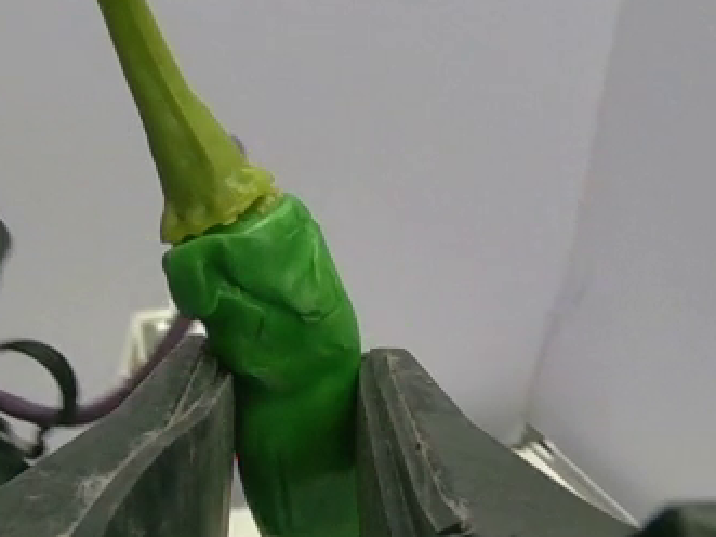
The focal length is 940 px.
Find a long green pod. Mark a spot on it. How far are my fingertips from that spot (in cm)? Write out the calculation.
Where the fingertips would meet: at (295, 368), depth ≈ 14.9 cm
Long green pod: at (252, 269), depth ≈ 12.0 cm
Ahead = object depth - fingertip depth = 12.0 - 14.9 = -2.9 cm
Right of the fingertips ≈ -0.5 cm
Down from the fingertips ≈ -1.6 cm
Straight-line distance = sqrt(ahead^2 + right^2 + down^2) = sqrt((-2.9)^2 + (-0.5)^2 + (-1.6)^2) = 3.3 cm
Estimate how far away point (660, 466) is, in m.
0.823
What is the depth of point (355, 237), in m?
0.793
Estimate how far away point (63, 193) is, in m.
0.663
